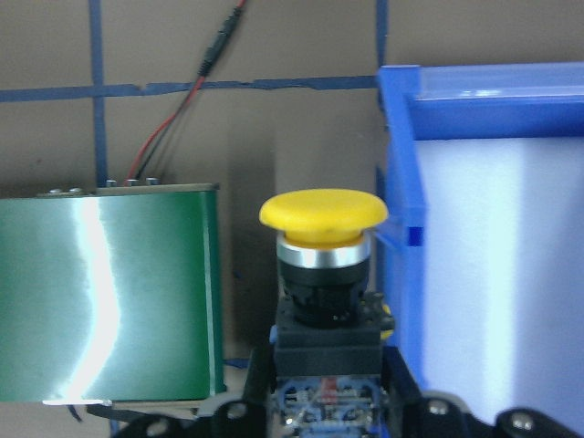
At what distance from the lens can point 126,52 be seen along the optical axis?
13.80 inches

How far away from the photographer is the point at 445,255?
332 millimetres

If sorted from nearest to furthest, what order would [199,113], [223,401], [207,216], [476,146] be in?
[223,401] → [207,216] → [476,146] → [199,113]

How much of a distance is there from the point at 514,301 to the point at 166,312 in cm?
26.6

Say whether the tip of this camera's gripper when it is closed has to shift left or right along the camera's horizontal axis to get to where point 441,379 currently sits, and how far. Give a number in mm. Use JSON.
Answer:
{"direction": "right", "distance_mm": 108}

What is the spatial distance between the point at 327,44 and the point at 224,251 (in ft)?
0.627

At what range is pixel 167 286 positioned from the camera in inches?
11.68

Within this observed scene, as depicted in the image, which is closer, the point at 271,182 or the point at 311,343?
the point at 311,343

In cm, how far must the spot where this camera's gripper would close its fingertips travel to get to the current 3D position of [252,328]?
21.7

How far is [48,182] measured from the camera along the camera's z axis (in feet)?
1.202

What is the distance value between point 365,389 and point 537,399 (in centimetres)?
28.2

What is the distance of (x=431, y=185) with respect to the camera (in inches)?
12.93

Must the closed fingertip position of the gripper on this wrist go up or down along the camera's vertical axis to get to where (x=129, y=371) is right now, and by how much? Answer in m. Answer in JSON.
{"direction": "down", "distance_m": 0.051}

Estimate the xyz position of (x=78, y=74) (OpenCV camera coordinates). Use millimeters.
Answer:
(-181, -123, 355)

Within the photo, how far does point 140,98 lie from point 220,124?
0.070 metres

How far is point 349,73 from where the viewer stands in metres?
0.345

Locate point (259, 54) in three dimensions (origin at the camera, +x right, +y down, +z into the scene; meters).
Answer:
(-0.027, -0.136, 0.346)

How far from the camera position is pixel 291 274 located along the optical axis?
0.139m

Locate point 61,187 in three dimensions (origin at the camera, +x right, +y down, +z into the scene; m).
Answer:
(-0.201, -0.029, 0.367)

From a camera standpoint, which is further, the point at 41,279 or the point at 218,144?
the point at 218,144

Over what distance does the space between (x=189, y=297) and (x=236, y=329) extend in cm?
8.7

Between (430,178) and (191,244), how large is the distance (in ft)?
0.612

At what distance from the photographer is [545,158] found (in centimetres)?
32.4

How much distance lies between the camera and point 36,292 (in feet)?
0.988

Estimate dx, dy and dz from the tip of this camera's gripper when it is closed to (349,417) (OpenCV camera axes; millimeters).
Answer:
(7, 7, -21)

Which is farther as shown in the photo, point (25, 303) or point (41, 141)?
point (41, 141)

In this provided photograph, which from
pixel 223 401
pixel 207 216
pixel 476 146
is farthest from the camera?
pixel 476 146
